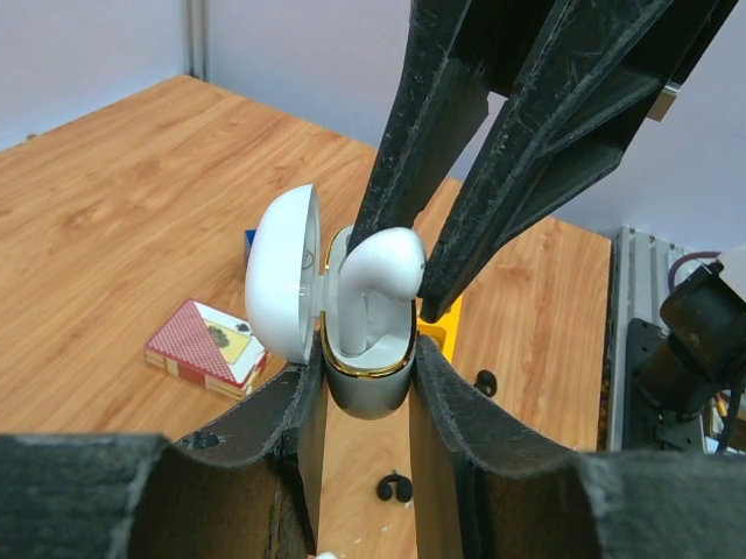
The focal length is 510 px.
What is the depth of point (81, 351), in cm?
41.1
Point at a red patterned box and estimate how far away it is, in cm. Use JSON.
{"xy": [204, 346], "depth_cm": 41.3}
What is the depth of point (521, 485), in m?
0.043
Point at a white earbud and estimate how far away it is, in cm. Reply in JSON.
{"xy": [382, 268], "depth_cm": 9.7}
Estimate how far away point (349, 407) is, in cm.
11.9
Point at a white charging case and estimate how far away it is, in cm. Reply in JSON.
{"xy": [289, 294], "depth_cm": 10.6}
